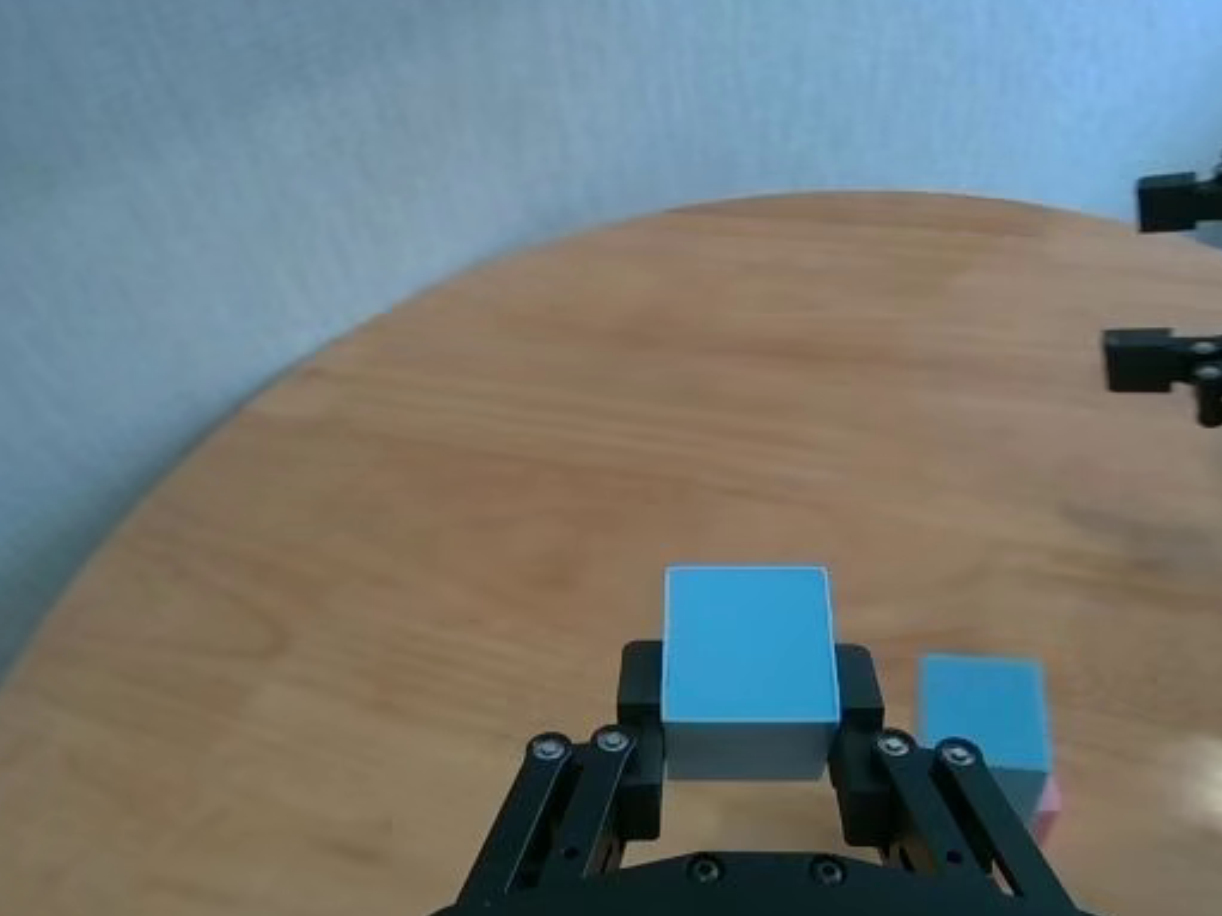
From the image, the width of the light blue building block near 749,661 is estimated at 3.0 centimetres.
